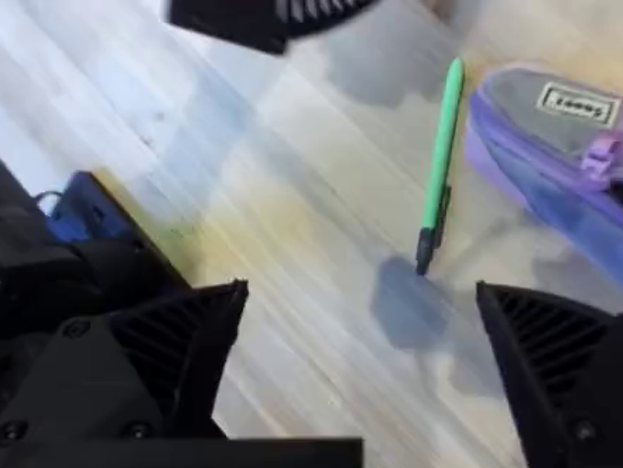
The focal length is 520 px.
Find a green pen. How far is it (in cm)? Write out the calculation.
Location: (440, 190)
Opposite edges: (424, 274), (460, 60)
Size in pixels = sqrt((460 - 424)**2 + (274 - 60)**2) = 217 px
Physical size ~ 14.5 cm
Distance from the camera = focal length * physical size / size in pixels = 520 * 14.5 / 217 = 34.7 cm
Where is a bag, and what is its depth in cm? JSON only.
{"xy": [568, 142], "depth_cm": 25.2}
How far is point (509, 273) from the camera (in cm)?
34.4
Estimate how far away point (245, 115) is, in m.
0.411
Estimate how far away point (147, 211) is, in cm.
45.6
